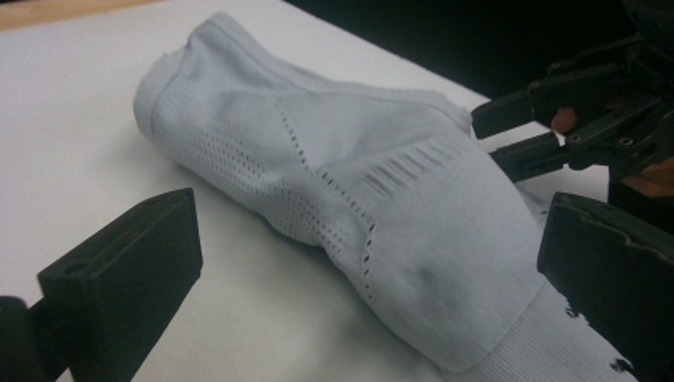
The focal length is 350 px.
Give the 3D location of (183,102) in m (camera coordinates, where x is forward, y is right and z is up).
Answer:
(0.197, -0.088, 0.051)

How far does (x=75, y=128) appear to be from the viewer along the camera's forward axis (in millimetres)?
234

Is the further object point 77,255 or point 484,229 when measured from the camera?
point 484,229

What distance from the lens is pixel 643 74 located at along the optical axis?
19.6 cm

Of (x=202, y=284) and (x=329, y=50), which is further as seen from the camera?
(x=329, y=50)

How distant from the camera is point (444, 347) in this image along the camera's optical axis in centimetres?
16.1

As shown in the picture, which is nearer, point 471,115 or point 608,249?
point 608,249

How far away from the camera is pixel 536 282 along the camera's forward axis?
0.527ft

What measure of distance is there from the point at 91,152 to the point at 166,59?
0.080 metres

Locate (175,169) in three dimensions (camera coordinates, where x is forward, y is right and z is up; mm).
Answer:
(228, -107, 15)

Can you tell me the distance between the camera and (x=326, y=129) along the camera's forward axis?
0.620 ft

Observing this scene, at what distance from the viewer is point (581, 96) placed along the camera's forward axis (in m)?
0.225

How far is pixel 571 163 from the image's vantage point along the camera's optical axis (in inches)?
7.67

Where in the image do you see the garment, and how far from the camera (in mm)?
(358, 174), 172 mm

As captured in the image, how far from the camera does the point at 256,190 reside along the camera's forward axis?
186mm

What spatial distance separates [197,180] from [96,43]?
19.6 cm

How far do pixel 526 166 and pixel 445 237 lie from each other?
3.33 inches

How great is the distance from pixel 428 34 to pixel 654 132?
1.690ft
